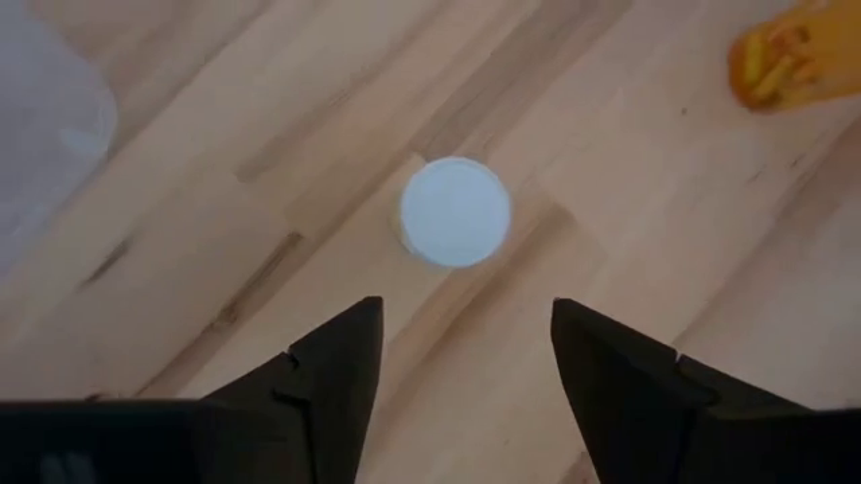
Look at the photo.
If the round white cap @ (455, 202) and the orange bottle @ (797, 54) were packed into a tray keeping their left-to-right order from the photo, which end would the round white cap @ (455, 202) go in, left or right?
left

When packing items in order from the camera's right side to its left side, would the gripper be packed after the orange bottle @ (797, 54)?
yes

